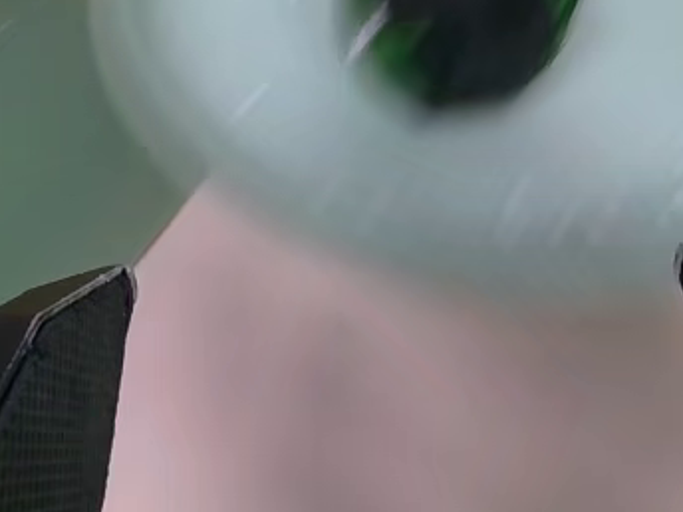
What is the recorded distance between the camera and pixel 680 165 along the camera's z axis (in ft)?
0.604

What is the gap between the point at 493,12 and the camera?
0.580 feet

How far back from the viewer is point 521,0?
17.8 centimetres

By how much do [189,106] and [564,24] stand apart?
0.094 metres

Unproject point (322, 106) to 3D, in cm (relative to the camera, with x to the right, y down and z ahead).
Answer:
(-0.5, -3.7, 19.5)

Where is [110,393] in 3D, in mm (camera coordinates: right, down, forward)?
(-27, 16, 90)

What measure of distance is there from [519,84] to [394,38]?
35 millimetres

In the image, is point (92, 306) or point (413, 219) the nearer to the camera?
point (92, 306)

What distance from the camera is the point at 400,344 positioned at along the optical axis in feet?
0.545

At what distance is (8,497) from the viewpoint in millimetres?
64

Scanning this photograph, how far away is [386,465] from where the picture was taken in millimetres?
152

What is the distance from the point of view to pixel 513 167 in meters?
0.187

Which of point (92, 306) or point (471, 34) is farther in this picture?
point (471, 34)

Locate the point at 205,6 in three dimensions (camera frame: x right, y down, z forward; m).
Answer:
(-0.037, -0.067, 0.209)

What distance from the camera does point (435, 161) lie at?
0.187m

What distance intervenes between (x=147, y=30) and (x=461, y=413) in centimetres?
11.9

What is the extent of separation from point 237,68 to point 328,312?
7.1cm

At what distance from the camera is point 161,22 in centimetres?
19.8

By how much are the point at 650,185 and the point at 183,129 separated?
0.111 meters

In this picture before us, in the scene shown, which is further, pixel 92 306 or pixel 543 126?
pixel 543 126
